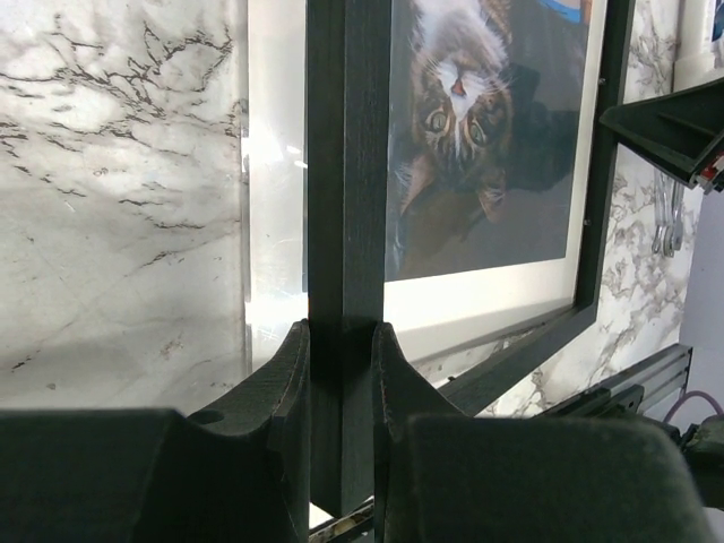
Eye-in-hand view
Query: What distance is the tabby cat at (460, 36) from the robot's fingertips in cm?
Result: 18.7
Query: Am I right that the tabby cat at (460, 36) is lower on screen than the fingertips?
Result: no
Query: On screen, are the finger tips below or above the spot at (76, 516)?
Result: above
